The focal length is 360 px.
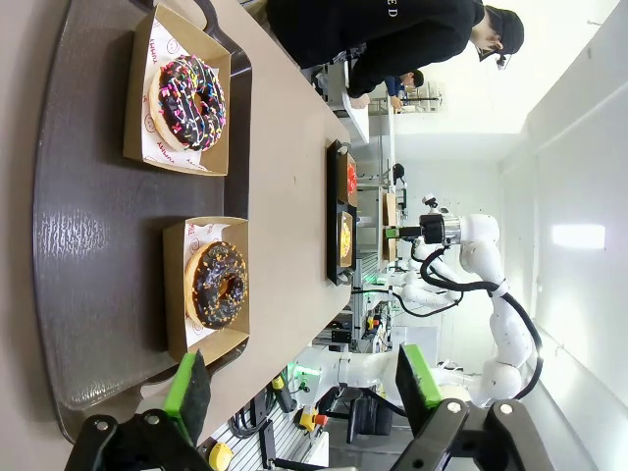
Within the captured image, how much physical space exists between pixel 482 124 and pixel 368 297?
9.773 feet

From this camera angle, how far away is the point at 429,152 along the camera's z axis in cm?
446.1

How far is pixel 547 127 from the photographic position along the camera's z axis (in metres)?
3.140

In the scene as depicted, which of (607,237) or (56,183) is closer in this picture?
(56,183)

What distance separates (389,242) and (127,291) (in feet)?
8.301

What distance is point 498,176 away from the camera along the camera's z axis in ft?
13.691

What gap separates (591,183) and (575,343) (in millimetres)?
1380

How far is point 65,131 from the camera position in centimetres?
20.3

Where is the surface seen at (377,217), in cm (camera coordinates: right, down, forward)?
(49.6, -17.9, 274.6)

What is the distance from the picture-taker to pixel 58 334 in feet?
0.656

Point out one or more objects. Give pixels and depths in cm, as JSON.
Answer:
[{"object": "chocolate donut", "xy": [218, 285], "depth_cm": 35.0}, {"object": "dark sprinkled donut", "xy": [188, 103], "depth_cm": 28.6}]

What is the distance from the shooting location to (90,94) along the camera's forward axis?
22.1 cm

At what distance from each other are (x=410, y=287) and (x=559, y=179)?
75.94 inches

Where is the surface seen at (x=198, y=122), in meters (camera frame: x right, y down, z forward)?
(-0.104, -0.107, 0.299)

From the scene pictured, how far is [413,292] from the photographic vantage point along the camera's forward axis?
9.348 ft

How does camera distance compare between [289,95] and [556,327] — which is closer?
[289,95]

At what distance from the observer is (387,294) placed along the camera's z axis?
311.7 cm

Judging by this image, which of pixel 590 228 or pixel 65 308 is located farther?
pixel 590 228
